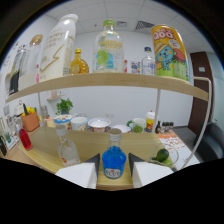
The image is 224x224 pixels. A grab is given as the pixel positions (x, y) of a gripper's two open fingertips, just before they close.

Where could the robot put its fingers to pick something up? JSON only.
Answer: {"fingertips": [[97, 145], [130, 153]]}

